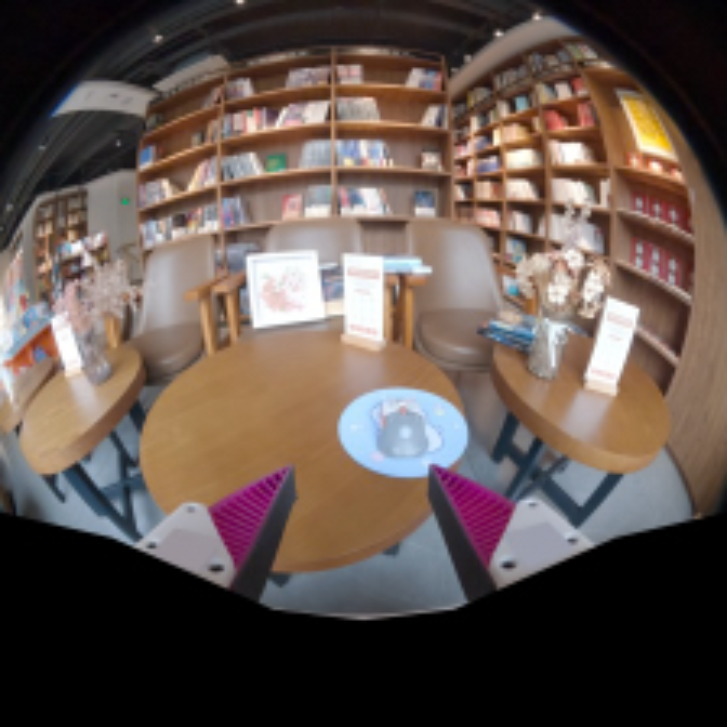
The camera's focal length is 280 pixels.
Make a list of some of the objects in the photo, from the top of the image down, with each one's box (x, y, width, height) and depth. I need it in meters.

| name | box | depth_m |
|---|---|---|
| book | [266, 153, 20, 19] | 1.688 |
| book | [305, 185, 26, 32] | 1.737 |
| book | [412, 191, 23, 26] | 1.883 |
| book | [282, 195, 20, 26] | 1.911 |
| brown leather chair | [402, 221, 101, 149] | 1.230 |
| brown leather chair | [130, 237, 87, 146] | 1.128 |
| white framed picture | [247, 250, 78, 78] | 1.035 |
| white sign stand | [341, 253, 45, 98] | 0.603 |
| glass vase | [526, 312, 42, 68] | 0.528 |
| blue round mouse pad | [338, 389, 129, 88] | 0.433 |
| gray computer mouse | [376, 412, 52, 46] | 0.374 |

